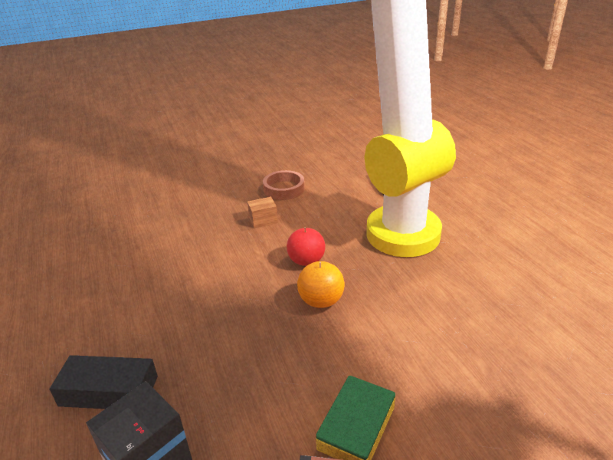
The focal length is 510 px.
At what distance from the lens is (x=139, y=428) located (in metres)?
0.530

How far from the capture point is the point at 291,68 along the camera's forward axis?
189.8cm

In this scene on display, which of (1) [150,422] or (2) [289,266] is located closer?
(1) [150,422]

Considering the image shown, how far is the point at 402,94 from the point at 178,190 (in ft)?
1.923

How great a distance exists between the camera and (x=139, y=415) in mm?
543

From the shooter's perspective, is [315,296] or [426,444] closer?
[426,444]

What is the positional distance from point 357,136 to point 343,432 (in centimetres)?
91.5

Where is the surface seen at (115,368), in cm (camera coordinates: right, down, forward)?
(-26.0, 18.8, 69.5)

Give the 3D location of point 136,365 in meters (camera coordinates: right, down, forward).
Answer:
(-0.233, 0.185, 0.698)

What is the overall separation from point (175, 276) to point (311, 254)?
24.7 centimetres

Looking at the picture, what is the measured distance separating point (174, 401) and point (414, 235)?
1.626ft

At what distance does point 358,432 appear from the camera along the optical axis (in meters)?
0.610

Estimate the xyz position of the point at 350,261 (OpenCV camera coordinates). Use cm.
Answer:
(8.0, 5.8, 93.1)

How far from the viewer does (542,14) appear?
2458 mm

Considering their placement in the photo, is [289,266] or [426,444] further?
[289,266]

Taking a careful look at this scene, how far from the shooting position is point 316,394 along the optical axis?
694 mm

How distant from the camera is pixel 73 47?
2.278m

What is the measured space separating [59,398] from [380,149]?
606mm

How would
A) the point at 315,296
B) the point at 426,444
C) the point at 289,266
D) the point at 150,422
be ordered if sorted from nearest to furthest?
1. the point at 150,422
2. the point at 426,444
3. the point at 315,296
4. the point at 289,266

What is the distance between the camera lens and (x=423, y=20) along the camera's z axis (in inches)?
30.56

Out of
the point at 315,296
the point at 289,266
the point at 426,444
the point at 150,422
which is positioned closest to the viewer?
the point at 150,422

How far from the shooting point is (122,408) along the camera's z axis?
551 mm

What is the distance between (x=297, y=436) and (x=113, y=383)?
0.252m
